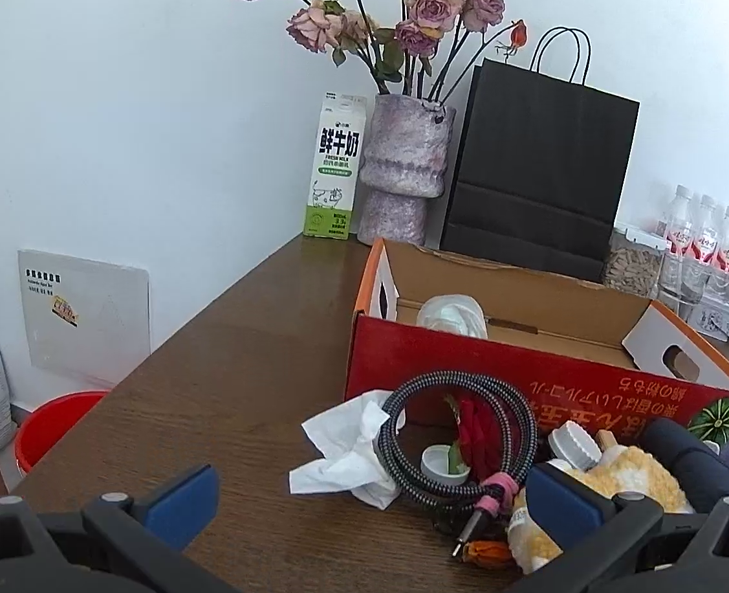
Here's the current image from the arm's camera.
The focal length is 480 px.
The direct distance between the surface at (205, 501) and the surface at (430, 509) works out to 14.9 cm.
The range from the camera to the surface at (235, 200) is 87.3 cm.
The surface at (430, 509) is at a depth of 23.1 cm.
The distance from the camera to the surface at (205, 501) is 11.6 cm.
